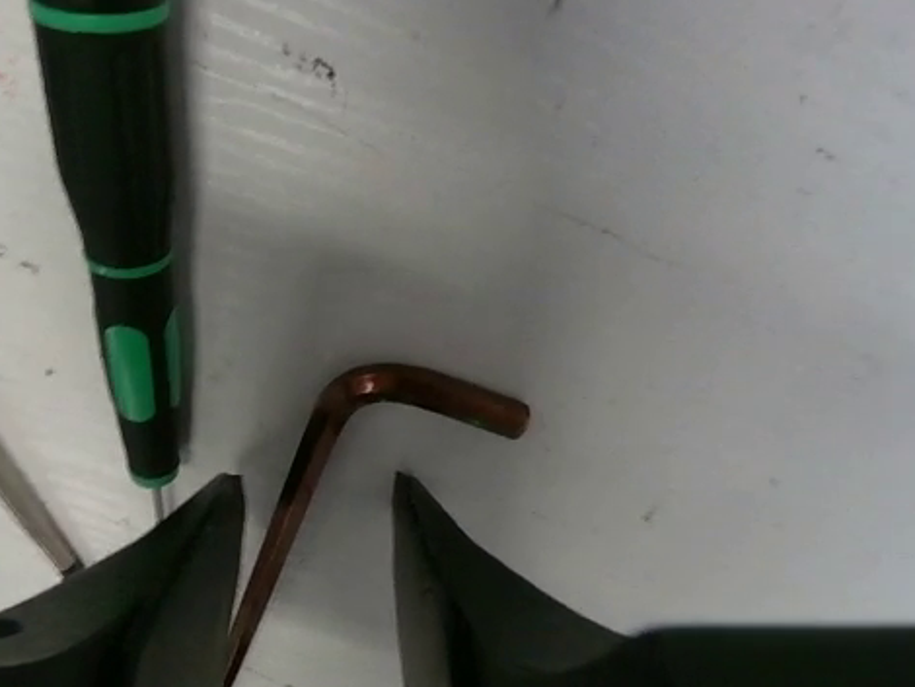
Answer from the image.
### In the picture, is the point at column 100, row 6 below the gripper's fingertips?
no

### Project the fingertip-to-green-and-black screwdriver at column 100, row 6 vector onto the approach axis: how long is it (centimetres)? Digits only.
0.8

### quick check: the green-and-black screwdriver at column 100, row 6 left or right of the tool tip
left

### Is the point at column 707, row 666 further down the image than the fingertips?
yes

